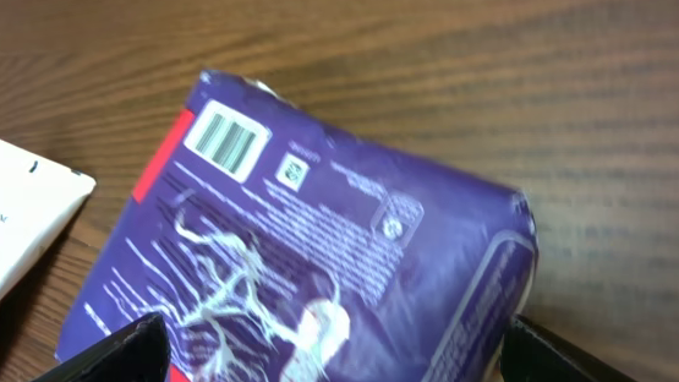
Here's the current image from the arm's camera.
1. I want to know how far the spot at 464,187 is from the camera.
About 0.100 m
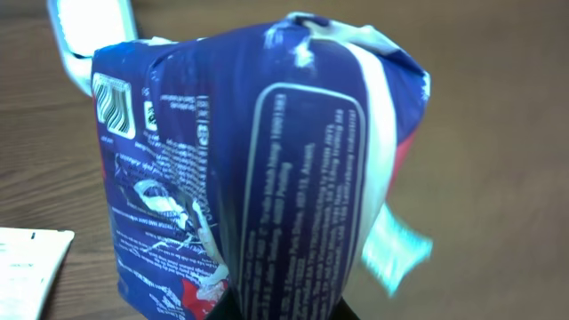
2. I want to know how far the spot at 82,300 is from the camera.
About 0.343 m
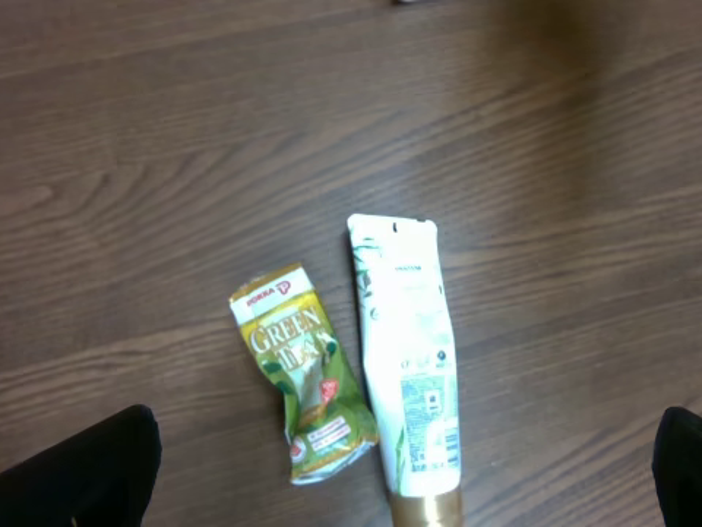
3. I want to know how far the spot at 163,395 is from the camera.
About 0.341 m
